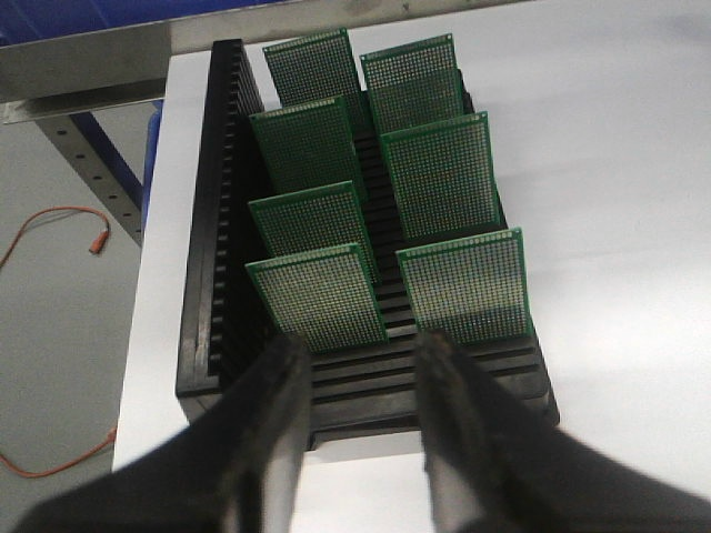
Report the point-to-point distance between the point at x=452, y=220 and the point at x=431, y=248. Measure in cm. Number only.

8.5

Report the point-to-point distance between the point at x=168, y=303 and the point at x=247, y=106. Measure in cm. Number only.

14.3

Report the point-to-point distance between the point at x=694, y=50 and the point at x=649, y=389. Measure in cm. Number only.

28.7

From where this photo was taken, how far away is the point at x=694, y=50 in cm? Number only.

44.1

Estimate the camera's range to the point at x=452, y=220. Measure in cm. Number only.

33.7

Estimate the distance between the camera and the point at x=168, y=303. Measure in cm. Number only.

37.5

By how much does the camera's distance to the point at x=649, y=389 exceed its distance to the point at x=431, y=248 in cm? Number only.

6.0

